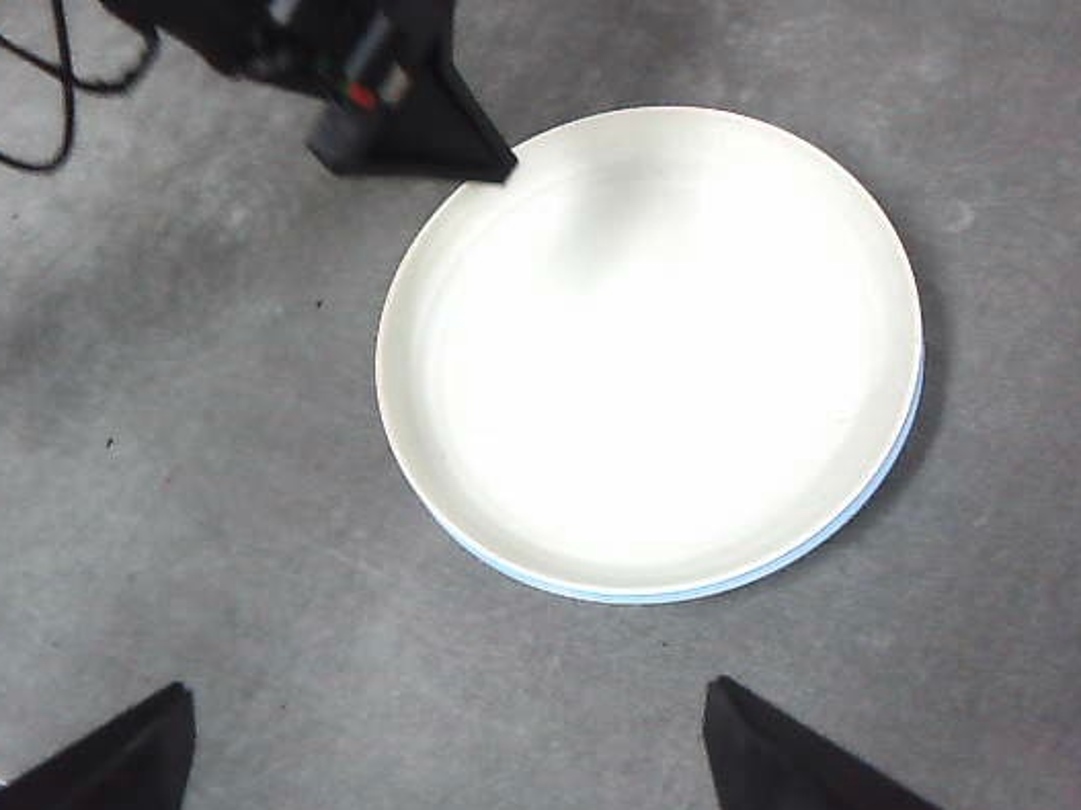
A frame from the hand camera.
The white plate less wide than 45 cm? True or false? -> true
